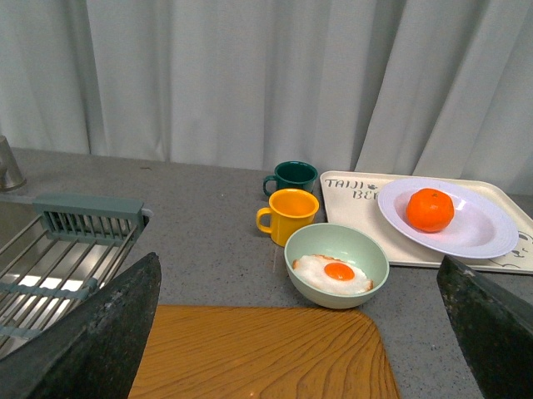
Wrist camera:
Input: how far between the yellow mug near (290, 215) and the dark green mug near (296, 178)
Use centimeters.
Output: Around 14.5 centimeters.
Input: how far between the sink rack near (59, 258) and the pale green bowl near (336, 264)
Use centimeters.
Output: Around 44.4 centimeters.
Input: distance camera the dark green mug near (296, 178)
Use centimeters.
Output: Around 61.8 centimeters.
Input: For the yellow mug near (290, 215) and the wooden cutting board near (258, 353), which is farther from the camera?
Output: The yellow mug.
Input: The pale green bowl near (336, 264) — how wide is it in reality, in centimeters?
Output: Around 13.6 centimeters.
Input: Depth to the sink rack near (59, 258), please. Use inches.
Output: Around 21.3 inches.
